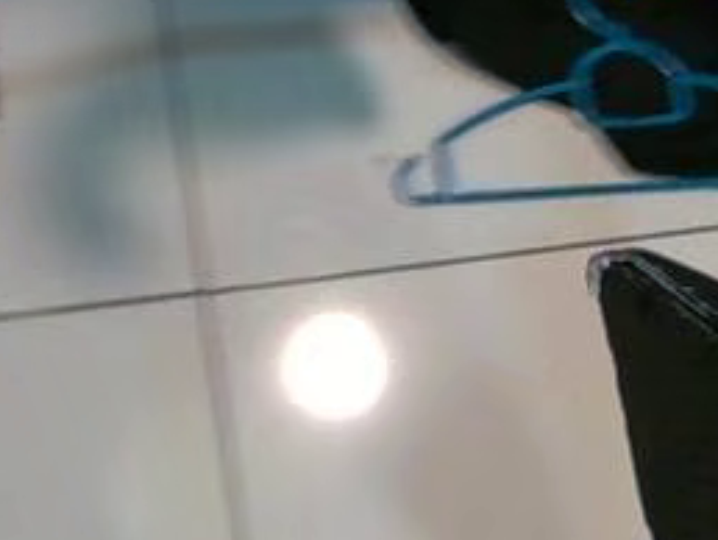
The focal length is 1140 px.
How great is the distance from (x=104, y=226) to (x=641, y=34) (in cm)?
39.2

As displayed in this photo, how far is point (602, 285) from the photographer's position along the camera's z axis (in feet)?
0.421

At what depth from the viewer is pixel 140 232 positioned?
2.388 feet

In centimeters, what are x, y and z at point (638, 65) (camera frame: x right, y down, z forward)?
(19.0, -14.2, 80.4)

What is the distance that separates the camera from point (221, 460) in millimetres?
697

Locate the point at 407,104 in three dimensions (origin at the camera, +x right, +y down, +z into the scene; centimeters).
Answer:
(3.2, -11.3, 77.7)

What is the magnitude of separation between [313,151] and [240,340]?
0.137 meters

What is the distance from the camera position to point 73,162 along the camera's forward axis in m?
0.733

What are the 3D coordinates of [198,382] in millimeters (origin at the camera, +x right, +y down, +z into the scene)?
(-99, 69, 707)

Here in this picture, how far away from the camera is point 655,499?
0.109m

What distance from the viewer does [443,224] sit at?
0.758 metres

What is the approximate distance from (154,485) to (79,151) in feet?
0.722

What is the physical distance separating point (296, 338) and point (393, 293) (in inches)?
2.71

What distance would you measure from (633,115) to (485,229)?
5.29 inches

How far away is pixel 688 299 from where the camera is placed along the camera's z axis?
0.102 m

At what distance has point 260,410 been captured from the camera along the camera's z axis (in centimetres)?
70.8

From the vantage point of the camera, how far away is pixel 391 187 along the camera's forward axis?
0.760 m
